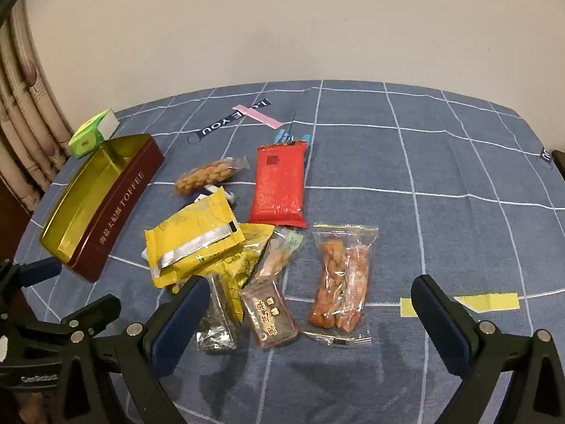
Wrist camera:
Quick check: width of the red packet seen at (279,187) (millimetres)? 53 mm
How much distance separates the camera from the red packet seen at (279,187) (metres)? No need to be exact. 0.25 m
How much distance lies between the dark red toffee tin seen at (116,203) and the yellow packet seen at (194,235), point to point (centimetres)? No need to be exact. 16 cm
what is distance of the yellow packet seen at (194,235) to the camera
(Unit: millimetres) 194 mm
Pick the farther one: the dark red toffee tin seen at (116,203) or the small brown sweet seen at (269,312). the dark red toffee tin
